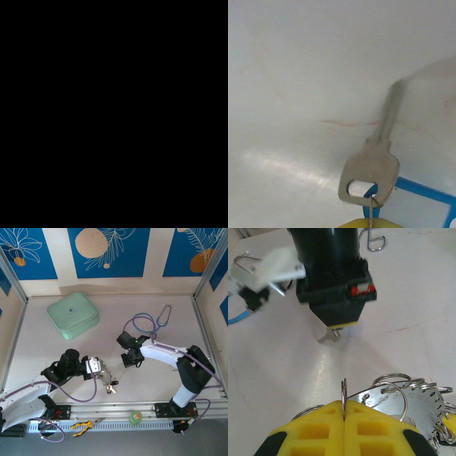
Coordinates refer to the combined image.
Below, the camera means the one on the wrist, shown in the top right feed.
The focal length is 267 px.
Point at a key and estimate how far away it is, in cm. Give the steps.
Location: (372, 168)
Opposite edges: (358, 204), (405, 80)
Apparent size = √((405 - 358)² + (204 - 80)²) = 133 px
Actual size ≈ 5.7 cm
Distance = focal length × actual size / apparent size = 267 × 5.7 / 133 = 11.4 cm
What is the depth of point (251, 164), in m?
0.13
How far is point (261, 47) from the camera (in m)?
0.11
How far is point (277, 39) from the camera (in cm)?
10.9
